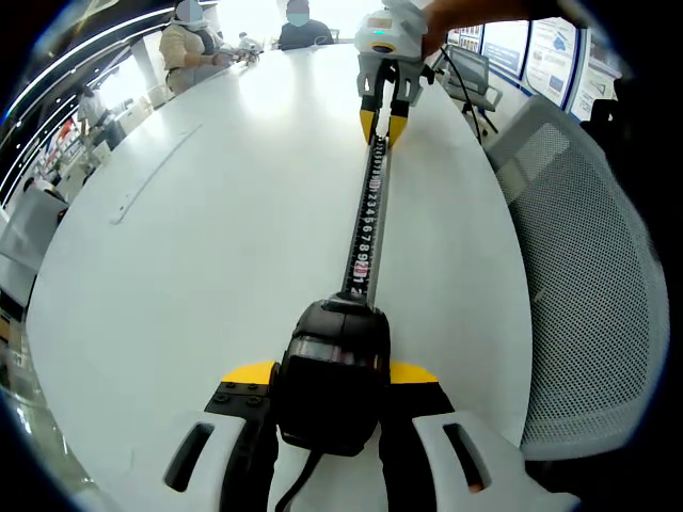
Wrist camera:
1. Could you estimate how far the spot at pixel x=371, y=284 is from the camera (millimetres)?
Approximately 183 millimetres.
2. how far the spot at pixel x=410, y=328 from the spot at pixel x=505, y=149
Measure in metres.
Approximately 0.326 metres.
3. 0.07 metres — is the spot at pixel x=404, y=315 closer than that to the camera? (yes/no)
No.
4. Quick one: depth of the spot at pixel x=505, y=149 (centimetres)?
Approximately 25.5 centimetres.
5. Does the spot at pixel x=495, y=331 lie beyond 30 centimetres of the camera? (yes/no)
No.
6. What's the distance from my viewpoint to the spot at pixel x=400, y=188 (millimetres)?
Approximately 244 millimetres.
